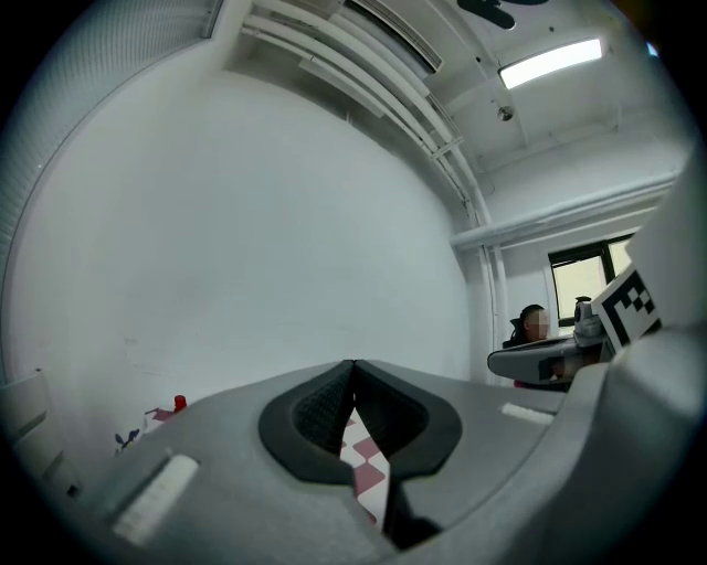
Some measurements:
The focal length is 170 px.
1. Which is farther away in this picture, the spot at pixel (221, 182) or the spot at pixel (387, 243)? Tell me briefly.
The spot at pixel (387, 243), by depth.
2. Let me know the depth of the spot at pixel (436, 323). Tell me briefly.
The camera is 50.9 inches from the spot at pixel (436, 323).
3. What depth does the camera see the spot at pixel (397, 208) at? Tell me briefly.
Roughly 46.8 inches.
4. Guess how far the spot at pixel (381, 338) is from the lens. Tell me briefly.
34.6 inches or so.
